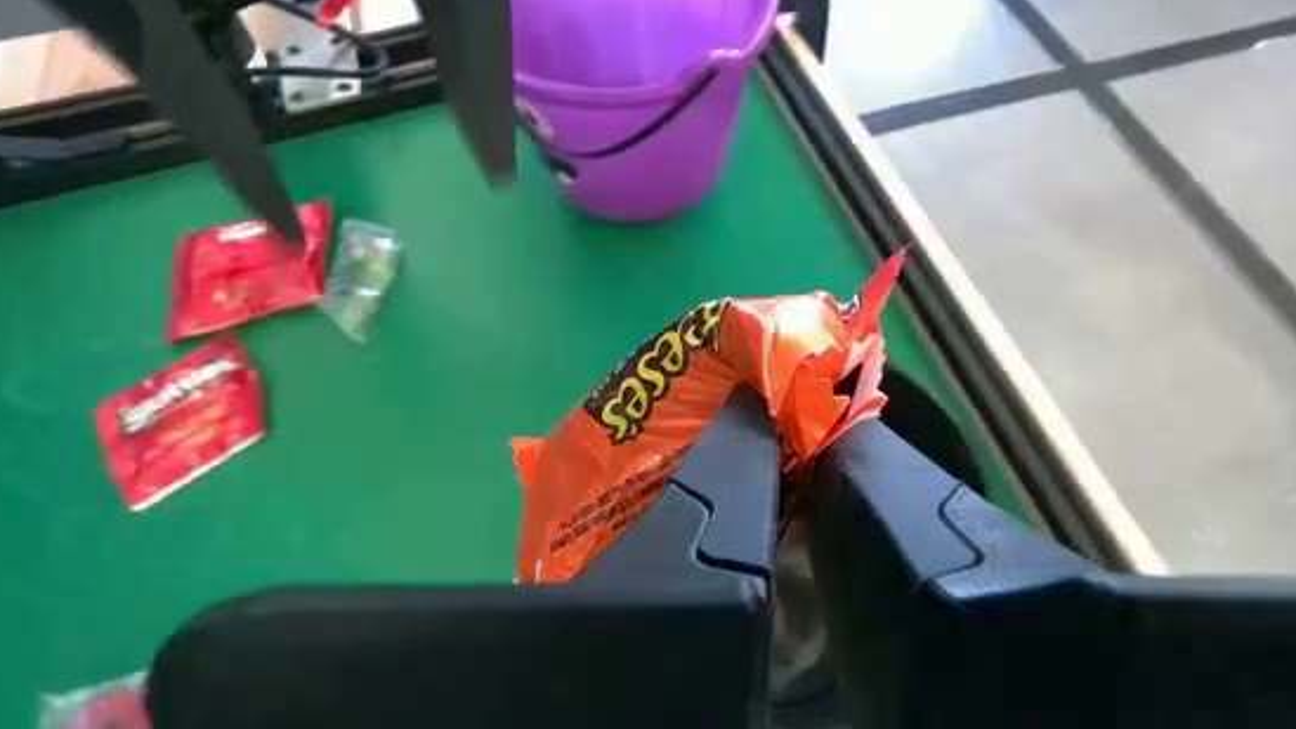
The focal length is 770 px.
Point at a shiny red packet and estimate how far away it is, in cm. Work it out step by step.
Pixel: (244, 277)
Edges: (173, 289), (327, 250)
Apparent size = √((327 − 173)² + (289 − 250)²) = 159 px
Actual size ≈ 8.9 cm
Depth = focal length × actual size / apparent size = 770 × 8.9 / 159 = 43.1 cm
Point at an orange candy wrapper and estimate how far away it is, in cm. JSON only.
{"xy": [782, 343], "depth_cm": 9.7}
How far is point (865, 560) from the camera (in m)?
0.074
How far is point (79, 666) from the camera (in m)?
0.338
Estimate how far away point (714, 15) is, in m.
0.466
